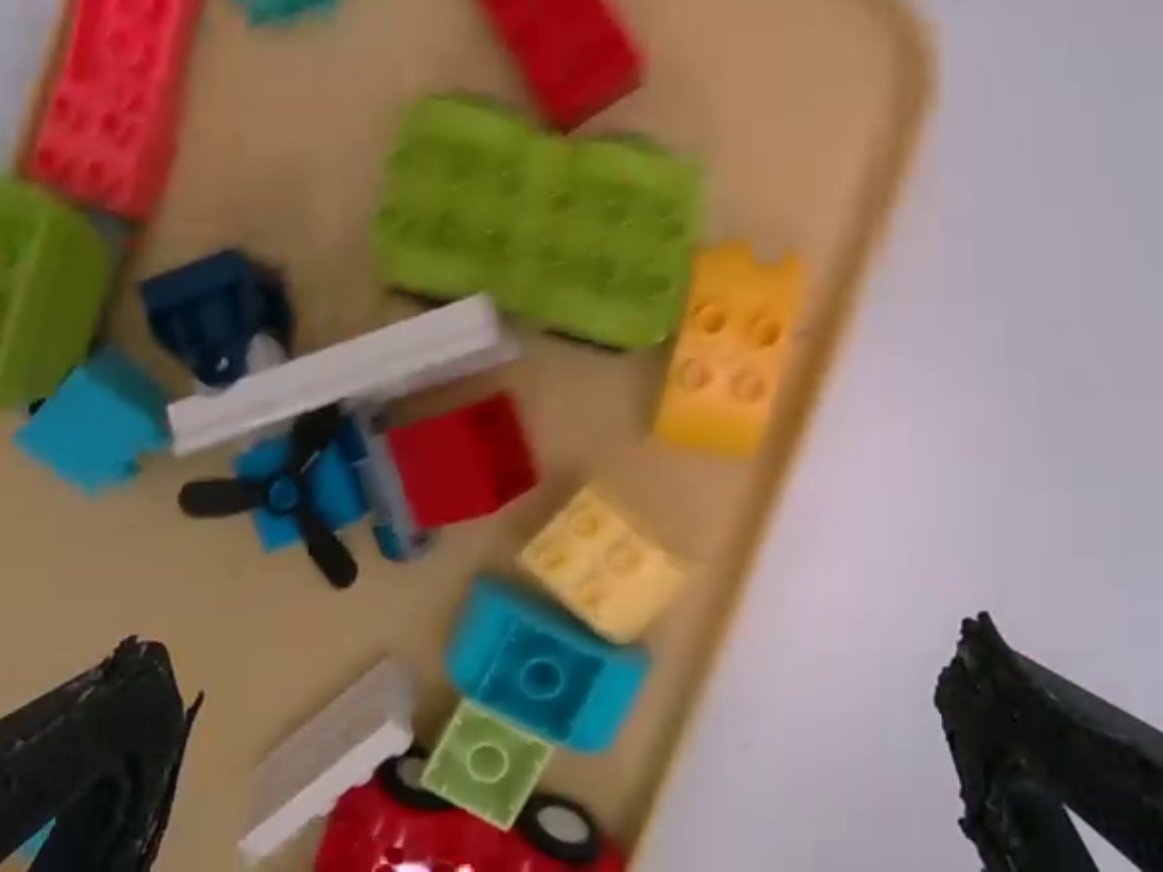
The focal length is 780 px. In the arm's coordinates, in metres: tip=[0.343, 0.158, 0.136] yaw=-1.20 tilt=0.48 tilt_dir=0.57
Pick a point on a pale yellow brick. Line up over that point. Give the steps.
Pale yellow brick: pixel (604, 560)
Where the gripper would land: (596, 520)
Gap right in the image ≈ 0.002 m
Gap up in the image ≈ -0.012 m
Image right, in the arm's axes = (cos(yaw), sin(yaw)) = (cos(-1.20), sin(-1.20)) = (0.362, -0.932)
Image up, in the arm's axes = (-sin(yaw), cos(yaw)) = (0.932, 0.362)
Move = gap right * image right + gap up * image up = 0.002 * (0.362, -0.932) + (-0.012) * (0.932, 0.362) = (-0.010, -0.006) m
Target = tip + move = (0.343, 0.158) + (-0.010, -0.006) = (0.333, 0.152) m
Distance to move = sqrt((-0.010)^2 + (-0.006)^2) = 0.012 m
Lined up before the move (within 0.02 m)? 0.012 < 0.02, so yes
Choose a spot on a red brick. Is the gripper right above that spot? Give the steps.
Red brick: pixel (550, 24)
Where the gripper would land: (596, 520)
Gap right in the image ≈ -0.013 m
Gap up in the image ≈ 0.149 m
Image right, in the arm's axes = (cos(yaw), sin(yaw)) = (cos(-1.20), sin(-1.20)) = (0.362, -0.932)
Image up, in the arm's axes = (-sin(yaw), cos(yaw)) = (0.932, 0.362)
Move = gap right * image right + gap up * image up = -0.013 * (0.362, -0.932) + 0.149 * (0.932, 0.362) = (0.134, 0.066) m
Target = tip + move = (0.343, 0.158) + (0.134, 0.066) = (0.477, 0.224) m
Distance to move = sqrt(0.134^2 + 0.066^2) = 0.149 m
Lined up (within 0.02 m)? 0.149 >= 0.02, so no
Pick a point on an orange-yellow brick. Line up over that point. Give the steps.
Orange-yellow brick: pixel (728, 350)
Where the gripper would land: (596, 520)
Gap right in the image ≈ 0.039 m
Gap up in the image ≈ 0.051 m
Image right, in the arm's axes = (cos(yaw), sin(yaw)) = (cos(-1.20), sin(-1.20)) = (0.362, -0.932)
Image up, in the arm's axes = (-sin(yaw), cos(yaw)) = (0.932, 0.362)
Move = gap right * image right + gap up * image up = 0.039 * (0.362, -0.932) + 0.051 * (0.932, 0.362) = (0.062, -0.018) m
Target = tip + move = (0.343, 0.158) + (0.062, -0.018) = (0.405, 0.140) m
Distance to move = sqrt(0.062^2 + (-0.018)^2) = 0.065 m
Lined up before the move (within 0.02 m)? 0.065 >= 0.02, so no
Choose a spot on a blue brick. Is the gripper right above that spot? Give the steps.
Blue brick: pixel (548, 665)
Where the gripper would land: (596, 520)
Gap right in the image ≈ -0.016 m
Gap up in the image ≈ -0.046 m
Image right, in the arm's axes = (cos(yaw), sin(yaw)) = (cos(-1.20), sin(-1.20)) = (0.362, -0.932)
Image up, in the arm's axes = (-sin(yaw), cos(yaw)) = (0.932, 0.362)
Move = gap right * image right + gap up * image up = -0.016 * (0.362, -0.932) + (-0.046) * (0.932, 0.362) = (-0.049, -0.002) m
Target = tip + move = (0.343, 0.158) + (-0.049, -0.002) = (0.294, 0.156) m
Distance to move = sqrt((-0.049)^2 + (-0.002)^2) = 0.049 m
Lined up (within 0.02 m)? 0.049 >= 0.02, so no
